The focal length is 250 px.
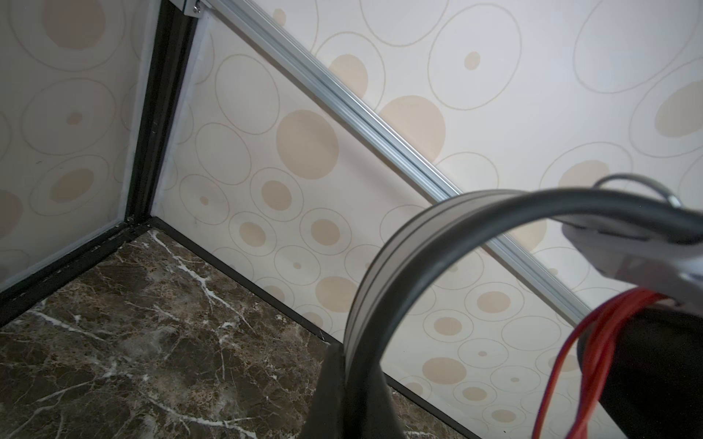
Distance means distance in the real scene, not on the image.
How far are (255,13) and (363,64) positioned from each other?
141 millimetres

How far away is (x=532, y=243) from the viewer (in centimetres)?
40.4

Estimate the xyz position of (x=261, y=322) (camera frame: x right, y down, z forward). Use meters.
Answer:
(-0.180, 0.199, 0.509)

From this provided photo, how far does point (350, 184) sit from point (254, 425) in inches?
15.78

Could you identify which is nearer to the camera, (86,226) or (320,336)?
(86,226)

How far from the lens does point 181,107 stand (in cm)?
40.5

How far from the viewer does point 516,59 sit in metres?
0.293

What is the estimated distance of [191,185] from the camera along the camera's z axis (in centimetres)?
47.9

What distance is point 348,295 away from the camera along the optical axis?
0.551 metres

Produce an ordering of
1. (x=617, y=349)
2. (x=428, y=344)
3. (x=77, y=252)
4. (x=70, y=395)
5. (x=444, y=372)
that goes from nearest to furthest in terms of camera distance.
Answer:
(x=617, y=349), (x=70, y=395), (x=77, y=252), (x=428, y=344), (x=444, y=372)

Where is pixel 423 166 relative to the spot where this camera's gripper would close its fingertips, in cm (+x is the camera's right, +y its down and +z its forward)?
(10.6, -12.1, 25.3)

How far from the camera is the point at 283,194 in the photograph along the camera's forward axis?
1.486 ft

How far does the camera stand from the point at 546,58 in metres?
0.287

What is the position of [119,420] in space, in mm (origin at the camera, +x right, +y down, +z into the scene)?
(-297, 244, 319)

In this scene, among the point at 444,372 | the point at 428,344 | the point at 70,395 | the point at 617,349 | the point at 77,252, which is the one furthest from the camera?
the point at 444,372

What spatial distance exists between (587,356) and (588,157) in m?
0.321

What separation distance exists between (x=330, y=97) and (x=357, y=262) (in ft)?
0.970

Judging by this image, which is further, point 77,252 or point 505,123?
point 77,252

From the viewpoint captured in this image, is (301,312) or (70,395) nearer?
(70,395)

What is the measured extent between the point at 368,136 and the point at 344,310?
1.266ft

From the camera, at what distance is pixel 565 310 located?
41.4cm

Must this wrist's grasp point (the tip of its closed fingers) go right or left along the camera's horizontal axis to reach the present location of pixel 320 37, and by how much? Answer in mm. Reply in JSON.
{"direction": "left", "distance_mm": 36}

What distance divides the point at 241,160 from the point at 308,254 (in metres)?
0.213

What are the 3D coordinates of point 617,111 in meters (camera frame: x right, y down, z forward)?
(0.327, -0.123, 0.298)

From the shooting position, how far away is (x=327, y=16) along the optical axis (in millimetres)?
309

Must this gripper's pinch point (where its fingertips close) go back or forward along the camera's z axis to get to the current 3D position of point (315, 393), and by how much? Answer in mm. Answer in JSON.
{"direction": "back", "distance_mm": 23}

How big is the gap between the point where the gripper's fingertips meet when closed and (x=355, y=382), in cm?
3.1
